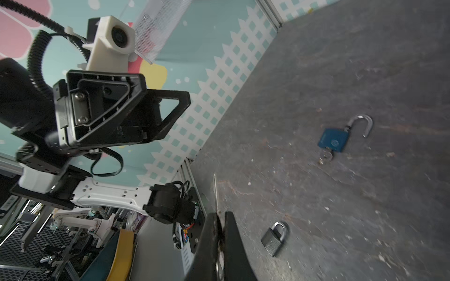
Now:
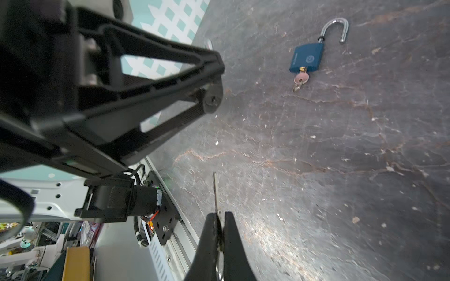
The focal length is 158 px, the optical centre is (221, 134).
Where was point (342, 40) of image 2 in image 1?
[365, 135]
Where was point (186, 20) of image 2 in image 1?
[241, 66]
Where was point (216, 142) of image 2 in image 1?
[249, 183]
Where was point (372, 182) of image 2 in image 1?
[366, 263]
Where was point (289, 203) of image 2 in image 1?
[298, 256]
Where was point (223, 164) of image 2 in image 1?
[251, 203]
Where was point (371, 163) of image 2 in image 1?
[368, 248]
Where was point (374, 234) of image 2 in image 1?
out of view
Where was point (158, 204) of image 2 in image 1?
[194, 217]
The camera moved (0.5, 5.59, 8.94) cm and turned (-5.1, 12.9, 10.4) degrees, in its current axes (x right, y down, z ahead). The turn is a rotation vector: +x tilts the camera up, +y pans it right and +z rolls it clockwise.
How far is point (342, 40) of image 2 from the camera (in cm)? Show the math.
Match in image 1: (365, 135)
Lens distortion: small, but non-square pixels can throw off triangulation
Depth by eye ≈ 20.5 cm
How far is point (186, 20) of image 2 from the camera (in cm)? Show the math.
Match in image 1: (241, 66)
Lens distortion: small, but non-square pixels can throw off triangulation
Depth by eye ≈ 61.5 cm
